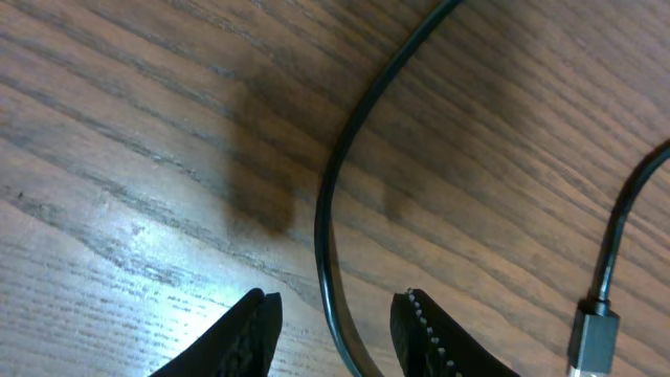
Please tell me the depth of pixel 68,76 as seen from the camera. I need it in mm. Tell me briefly. -> Measured from the camera, pixel 68,76 is 95 mm away.
Depth reading at pixel 238,347 (mm)? Tell me briefly. -> Seen from the camera, pixel 238,347 lies at a depth of 70 mm.
How far is pixel 452,206 from where the picture was taken (mm)? Tell me briefly. -> Pixel 452,206 has a depth from the camera of 128 mm.
I'd like the distance from the camera to pixel 20,189. I need it in mm. Tell me briefly. -> Along the camera's viewing axis, pixel 20,189 is 98 mm out.
From where this photo was taken, how far away is pixel 43,282 (mm)? Tell me briefly. -> Pixel 43,282 is at a depth of 105 mm.
Checking: how far is pixel 573,158 from my camera right now (mm)? Tell me briefly. -> Pixel 573,158 sits 134 mm from the camera.
